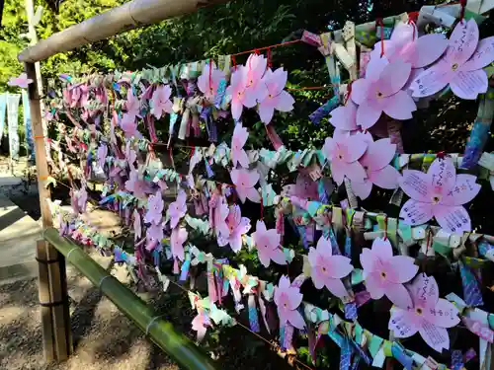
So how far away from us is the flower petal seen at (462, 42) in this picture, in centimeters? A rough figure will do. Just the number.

77

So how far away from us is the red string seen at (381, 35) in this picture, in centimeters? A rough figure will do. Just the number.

84

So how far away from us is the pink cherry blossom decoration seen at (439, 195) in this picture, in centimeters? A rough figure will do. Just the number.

81

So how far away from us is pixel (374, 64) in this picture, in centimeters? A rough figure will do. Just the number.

84

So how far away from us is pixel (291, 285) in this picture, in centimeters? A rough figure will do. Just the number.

102

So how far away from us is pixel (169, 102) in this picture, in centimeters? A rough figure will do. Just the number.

123

